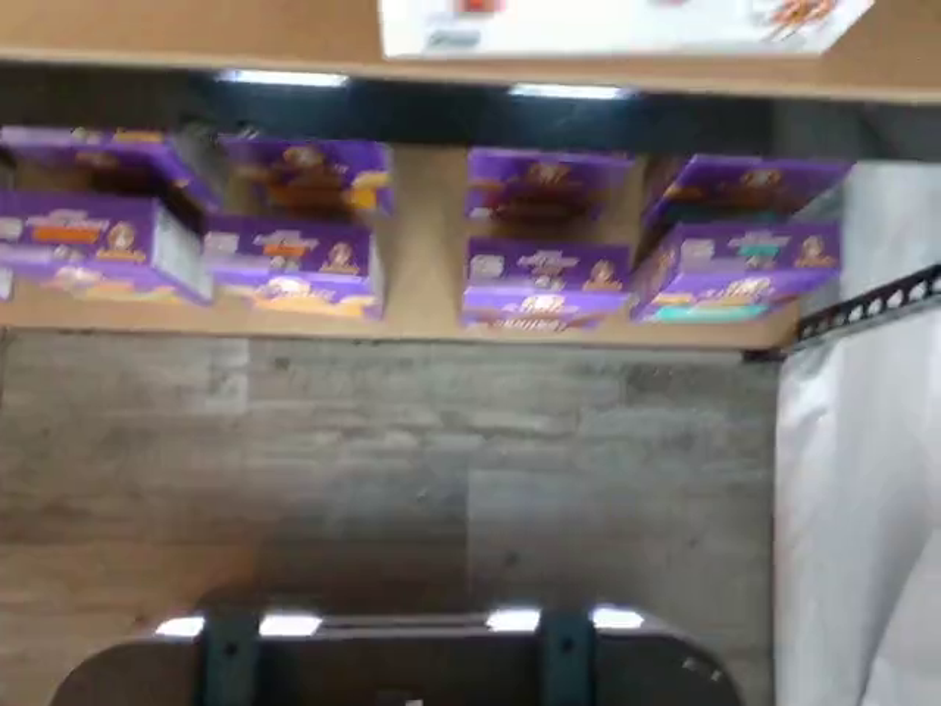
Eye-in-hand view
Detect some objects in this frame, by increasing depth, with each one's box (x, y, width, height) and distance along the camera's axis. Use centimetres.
purple snack box: [0, 191, 213, 112], 72.7 cm
purple snack box: [204, 215, 178, 104], 73.2 cm
purple snack box: [462, 238, 167, 94], 73.9 cm
purple snack box: [631, 222, 210, 100], 74.9 cm
purple snack box: [0, 126, 225, 86], 81.3 cm
purple snack box: [643, 154, 210, 74], 82.4 cm
purple snack box: [466, 149, 166, 73], 82.7 cm
purple snack box: [223, 137, 170, 76], 83.0 cm

